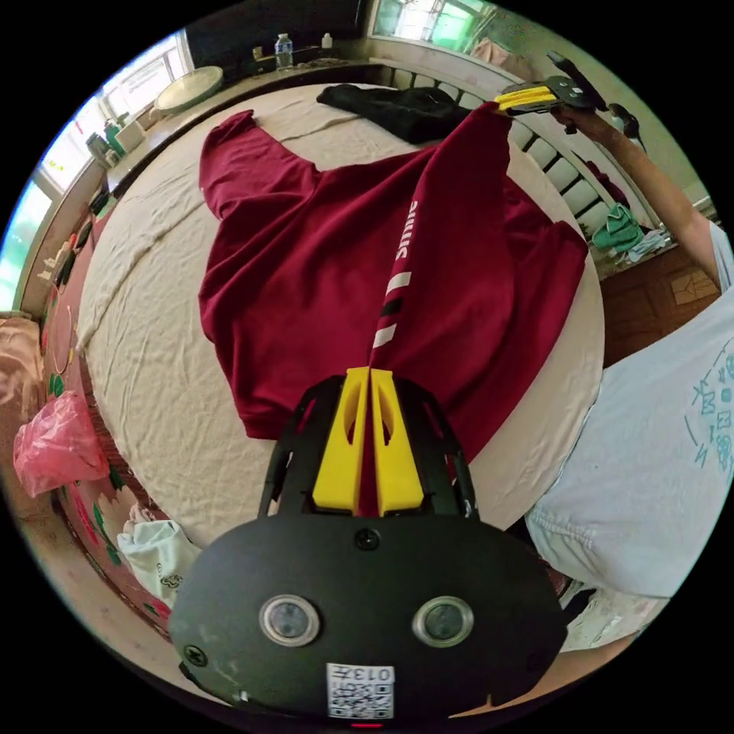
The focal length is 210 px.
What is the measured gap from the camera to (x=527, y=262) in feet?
0.922

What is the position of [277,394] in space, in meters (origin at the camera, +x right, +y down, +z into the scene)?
(-0.103, 0.026, 0.227)

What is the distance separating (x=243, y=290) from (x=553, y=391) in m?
0.493

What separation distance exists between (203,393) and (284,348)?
0.129m

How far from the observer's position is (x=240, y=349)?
0.740ft

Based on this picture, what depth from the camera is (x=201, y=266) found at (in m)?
0.237

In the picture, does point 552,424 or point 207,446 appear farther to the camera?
point 552,424

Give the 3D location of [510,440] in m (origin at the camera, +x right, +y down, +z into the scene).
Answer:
(0.210, 0.103, 0.271)

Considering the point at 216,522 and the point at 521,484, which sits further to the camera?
the point at 521,484

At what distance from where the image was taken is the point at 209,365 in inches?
9.14

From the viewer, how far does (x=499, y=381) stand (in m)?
0.263

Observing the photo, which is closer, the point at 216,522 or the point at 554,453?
the point at 216,522

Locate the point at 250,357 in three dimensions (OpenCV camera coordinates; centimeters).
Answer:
(-14.0, -1.7, 23.0)

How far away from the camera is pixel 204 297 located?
217 mm

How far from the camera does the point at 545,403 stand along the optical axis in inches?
11.16

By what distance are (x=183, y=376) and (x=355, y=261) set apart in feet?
0.916

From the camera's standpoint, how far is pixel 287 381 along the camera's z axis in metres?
0.236

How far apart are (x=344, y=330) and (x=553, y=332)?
336 mm

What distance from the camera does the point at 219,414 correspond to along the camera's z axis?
0.755 ft

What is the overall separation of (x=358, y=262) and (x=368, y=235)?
0.159ft
